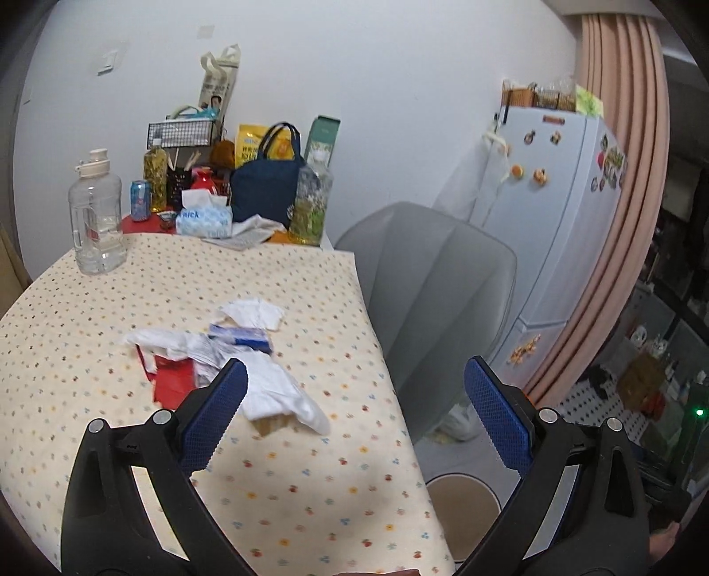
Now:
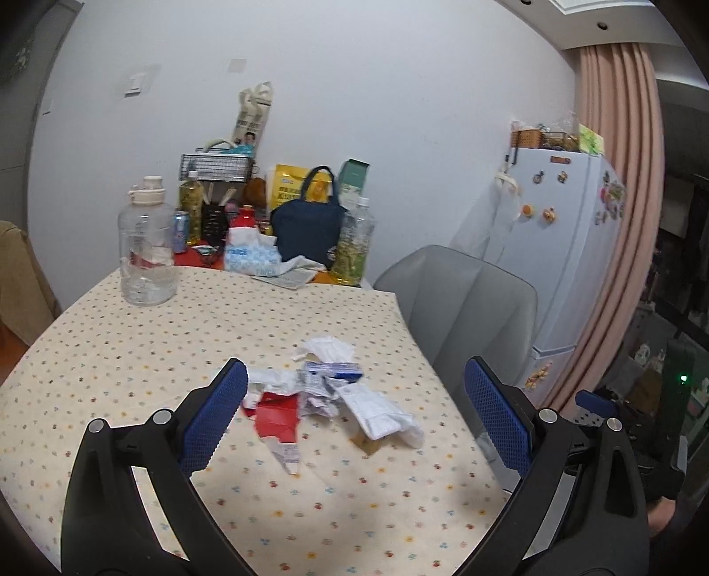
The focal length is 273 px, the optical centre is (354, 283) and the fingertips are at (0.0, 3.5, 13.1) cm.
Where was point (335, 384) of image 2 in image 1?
[226, 351]
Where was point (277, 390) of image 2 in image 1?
[173, 354]
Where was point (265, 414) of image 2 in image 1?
[163, 380]
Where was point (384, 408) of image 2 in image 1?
[272, 384]
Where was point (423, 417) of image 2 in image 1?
[343, 397]
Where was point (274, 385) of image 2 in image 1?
[174, 349]
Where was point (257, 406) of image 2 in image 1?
[157, 370]
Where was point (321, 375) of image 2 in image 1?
[217, 340]
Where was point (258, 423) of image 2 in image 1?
[157, 388]
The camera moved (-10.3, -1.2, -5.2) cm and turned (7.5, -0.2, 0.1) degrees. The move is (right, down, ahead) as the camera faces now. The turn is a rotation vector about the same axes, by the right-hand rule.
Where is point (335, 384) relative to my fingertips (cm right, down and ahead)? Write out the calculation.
In image 1: (226, 351)
Lens distortion: too large to triangulate
Estimated depth ≈ 28.3 cm
Right of the camera ≈ -2.1 cm
Down from the camera ≈ 11.0 cm
From the fingertips = (right, down, depth) − fingertips = (-2.1, 11.0, 28.3) − (0.0, 3.5, 13.1) = (-2.1, 7.5, 15.2) cm
Between the fingers? no
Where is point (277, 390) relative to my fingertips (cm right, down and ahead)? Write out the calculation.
In image 1: (173, 354)
Lens distortion: too large to triangulate
Estimated depth ≈ 29.1 cm
Right of the camera ≈ -8.9 cm
Down from the camera ≈ 12.4 cm
From the fingertips = (right, down, depth) − fingertips = (-8.9, 12.4, 29.1) − (0.0, 3.5, 13.1) = (-8.9, 8.9, 16.0) cm
Between the fingers? no
